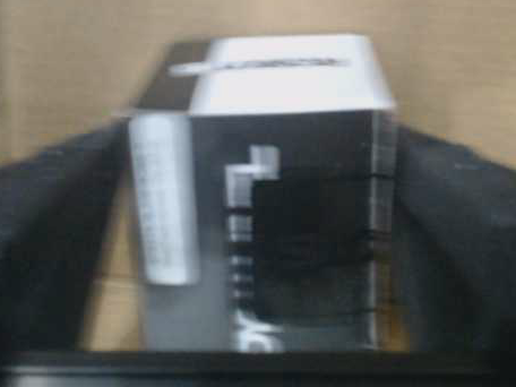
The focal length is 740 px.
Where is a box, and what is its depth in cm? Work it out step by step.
Pixel: (263, 137)
Opposite edges: (136, 197), (392, 190)
Apparent size = sqrt((392 - 136)^2 + (197 - 190)^2) = 256 px
Real size: about 4.5 cm
Depth = focal length * real size / apparent size = 740 * 4.5 / 256 = 13.0 cm
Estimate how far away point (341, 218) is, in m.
0.13
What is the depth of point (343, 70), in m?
0.14
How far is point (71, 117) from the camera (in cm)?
18.6
